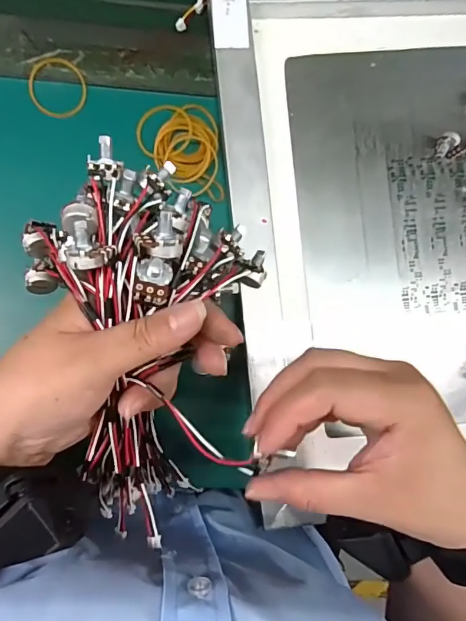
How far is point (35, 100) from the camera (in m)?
0.331
